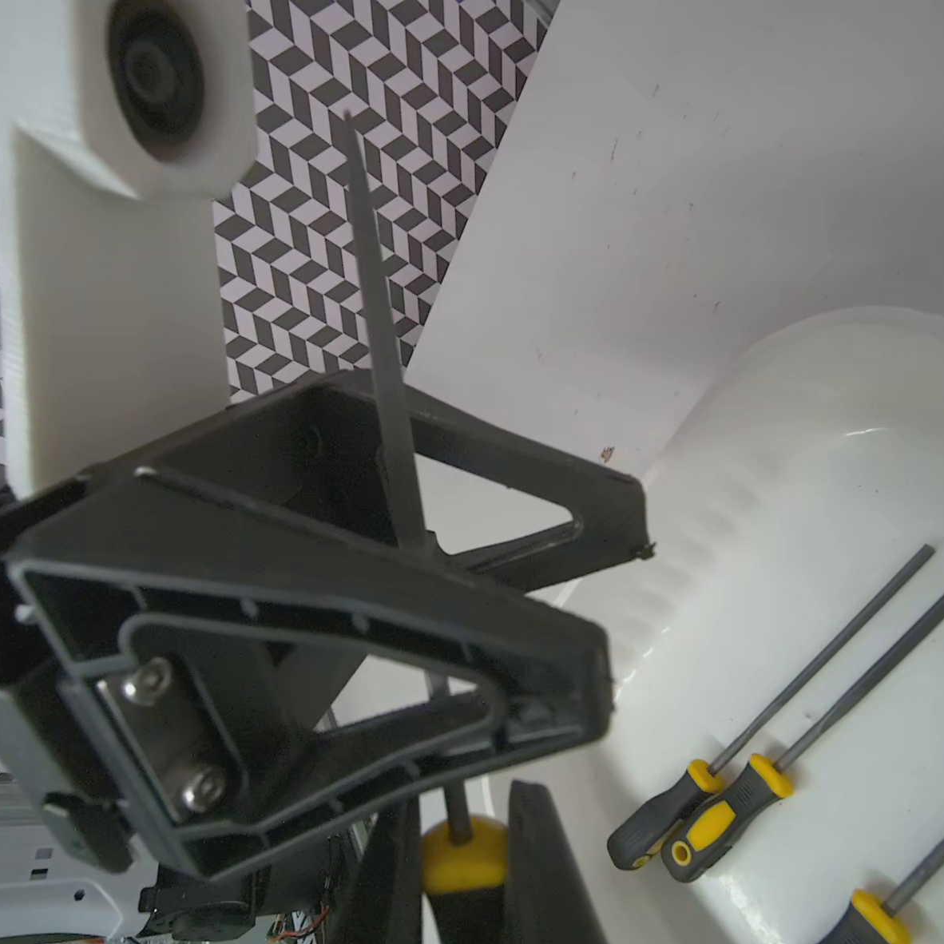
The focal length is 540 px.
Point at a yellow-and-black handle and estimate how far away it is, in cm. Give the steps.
Position in the image: (661, 813)
Opposite edges: (613, 862), (709, 771)
Apparent size = √((709 − 613)² + (862 − 771)²) = 132 px
Actual size ≈ 5.8 cm
Distance = focal length × actual size ÷ apparent size = 540 × 5.8 ÷ 132 = 23.7 cm
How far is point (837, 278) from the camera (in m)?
0.241
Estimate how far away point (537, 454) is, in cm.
11.2
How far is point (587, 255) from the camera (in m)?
0.376
